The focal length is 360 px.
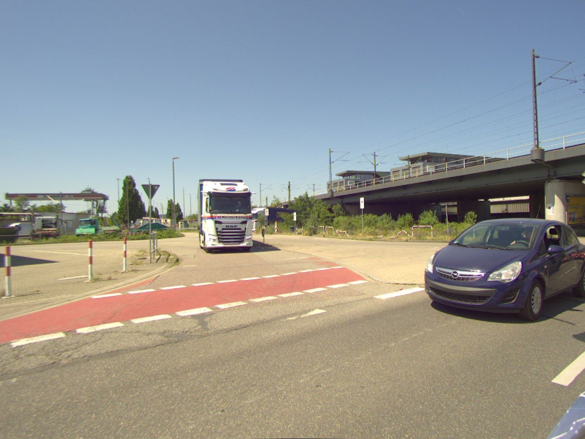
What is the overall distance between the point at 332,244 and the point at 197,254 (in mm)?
9753

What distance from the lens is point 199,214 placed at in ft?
71.5

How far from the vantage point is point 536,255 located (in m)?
5.40

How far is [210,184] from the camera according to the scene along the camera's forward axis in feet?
65.1

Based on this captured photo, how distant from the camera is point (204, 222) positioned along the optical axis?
2205cm

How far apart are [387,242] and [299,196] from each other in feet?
93.7

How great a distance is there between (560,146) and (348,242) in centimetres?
1949

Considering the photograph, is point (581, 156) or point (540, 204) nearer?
point (581, 156)

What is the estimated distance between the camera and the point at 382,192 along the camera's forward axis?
2250 inches

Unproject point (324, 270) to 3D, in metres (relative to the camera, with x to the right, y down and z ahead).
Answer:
(0.97, 1.48, 10.99)

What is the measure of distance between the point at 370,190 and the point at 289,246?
4057cm

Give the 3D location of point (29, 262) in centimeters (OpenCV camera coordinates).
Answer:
(-1041, 163, 1464)

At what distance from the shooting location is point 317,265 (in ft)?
39.8

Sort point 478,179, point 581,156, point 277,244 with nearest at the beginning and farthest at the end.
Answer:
point 277,244 → point 581,156 → point 478,179

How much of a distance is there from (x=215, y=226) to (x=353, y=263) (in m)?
8.76

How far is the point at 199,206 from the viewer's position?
21.6 metres

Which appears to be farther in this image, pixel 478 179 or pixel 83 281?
pixel 478 179

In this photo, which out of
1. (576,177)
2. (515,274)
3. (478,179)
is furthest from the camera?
(478,179)

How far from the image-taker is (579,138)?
88.1ft

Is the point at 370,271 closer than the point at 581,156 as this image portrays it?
Yes

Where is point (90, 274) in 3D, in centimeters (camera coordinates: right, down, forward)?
(-591, 154, 1074)

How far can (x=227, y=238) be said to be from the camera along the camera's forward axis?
19.3 meters

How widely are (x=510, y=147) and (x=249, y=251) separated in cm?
2681
